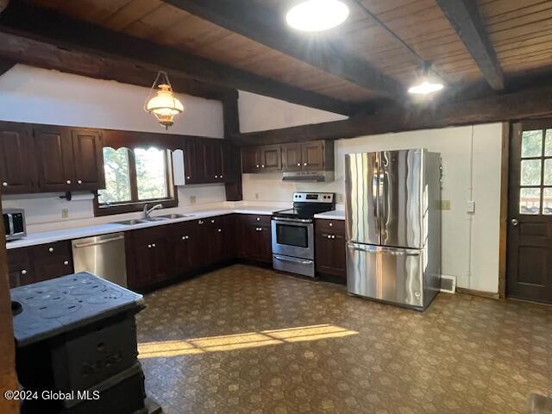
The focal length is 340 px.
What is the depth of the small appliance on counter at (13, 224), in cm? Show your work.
Edges: (14, 208), (14, 240)
Real size ≈ 31.9 cm
Apparent size = 240 - 208 = 32 px
Distance = focal length × real size / apparent size = 340 × 31.9 / 32 = 338.9 cm
